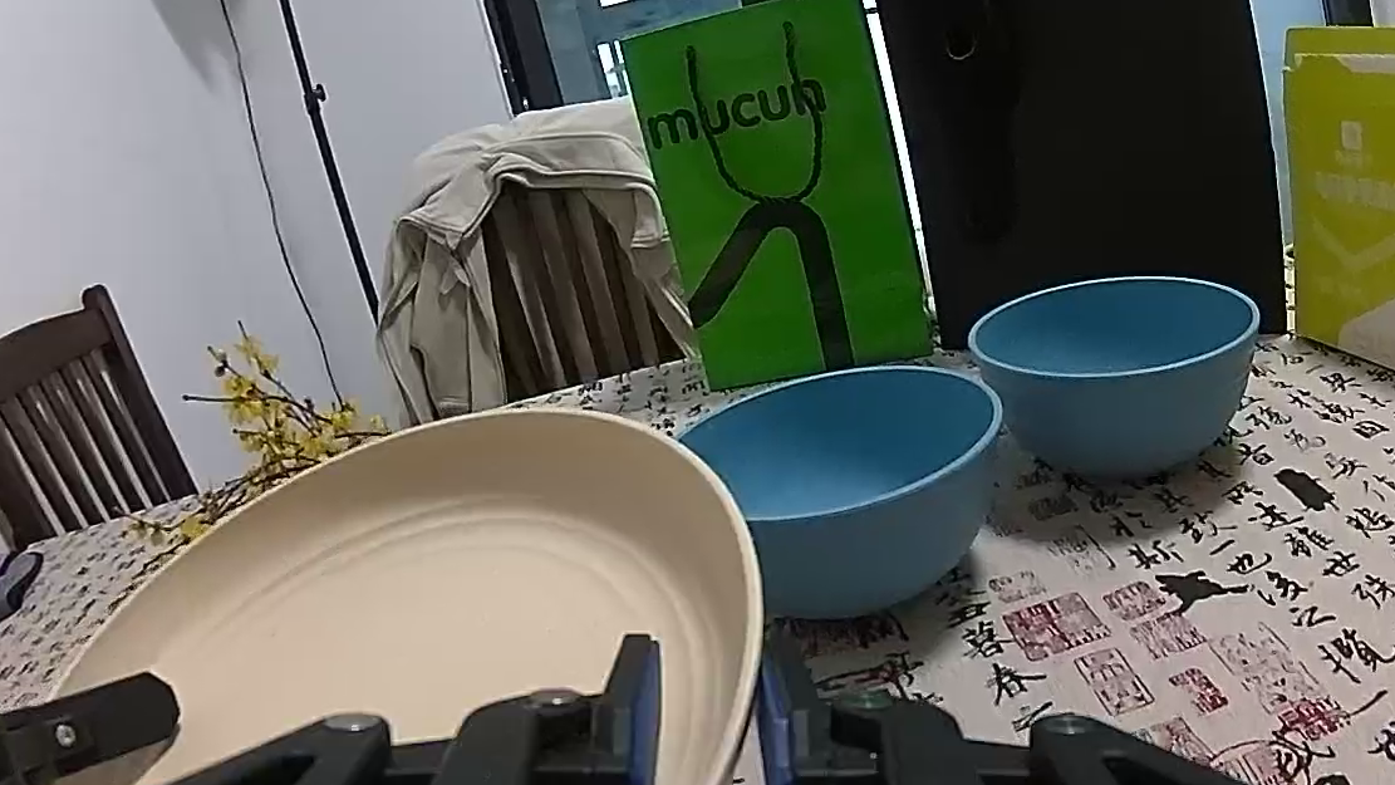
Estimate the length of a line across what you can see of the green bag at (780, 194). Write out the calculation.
Physical span ≈ 17.7 cm
Opposite edges: (666, 223), (897, 165)
Span in pixels = √((897 - 666)² + (223 - 165)²) = 238 px
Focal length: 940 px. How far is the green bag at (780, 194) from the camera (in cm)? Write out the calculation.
Depth = focal length · physical span / span in pixels = 940 · 17.7 / 238 = 69.9 cm
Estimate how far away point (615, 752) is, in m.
0.096
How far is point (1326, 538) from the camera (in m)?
0.345
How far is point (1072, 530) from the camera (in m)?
0.415
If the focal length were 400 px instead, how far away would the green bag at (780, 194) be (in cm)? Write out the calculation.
Depth = focal length · physical span / span in pixels = 400 · 17.7 / 238 = 29.7 cm
